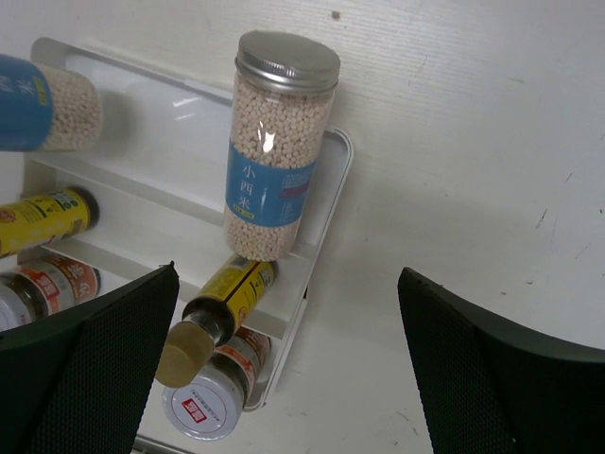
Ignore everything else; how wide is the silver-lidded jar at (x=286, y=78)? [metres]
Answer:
0.055 metres
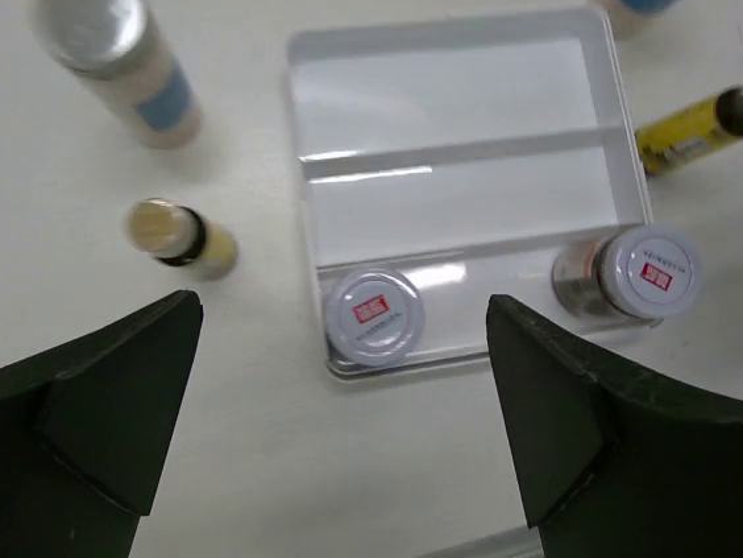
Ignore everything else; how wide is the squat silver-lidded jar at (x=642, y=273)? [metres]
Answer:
0.055 metres
